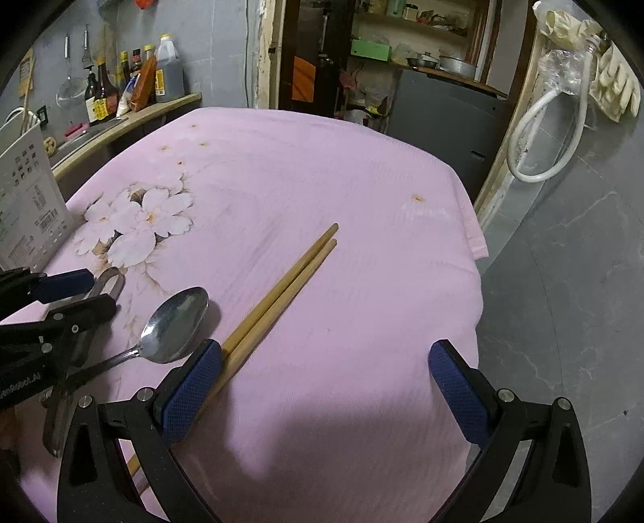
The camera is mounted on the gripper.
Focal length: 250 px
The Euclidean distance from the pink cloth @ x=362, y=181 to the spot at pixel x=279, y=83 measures 595 mm.
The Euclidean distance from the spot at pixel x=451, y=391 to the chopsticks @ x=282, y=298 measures 103 mm.
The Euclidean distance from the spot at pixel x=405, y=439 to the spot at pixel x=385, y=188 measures 220 mm.
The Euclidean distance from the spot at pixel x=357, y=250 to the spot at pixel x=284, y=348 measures 87 mm.
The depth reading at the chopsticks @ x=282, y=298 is 143 mm.
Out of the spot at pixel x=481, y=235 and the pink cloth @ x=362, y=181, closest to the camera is the pink cloth @ x=362, y=181.
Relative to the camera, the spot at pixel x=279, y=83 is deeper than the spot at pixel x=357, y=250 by 391 mm.
